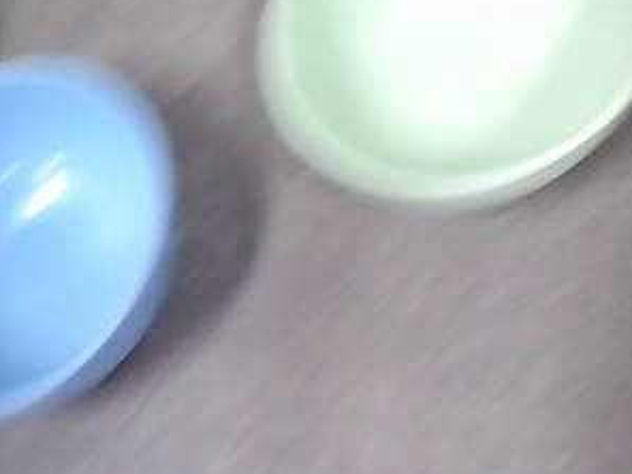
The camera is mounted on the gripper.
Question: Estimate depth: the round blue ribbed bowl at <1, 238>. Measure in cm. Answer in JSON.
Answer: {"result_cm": 41.7}

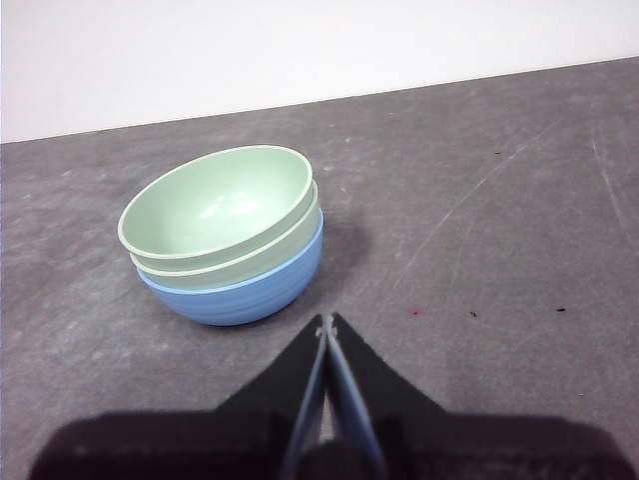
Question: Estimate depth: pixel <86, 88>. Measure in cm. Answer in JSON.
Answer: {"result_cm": 79.7}

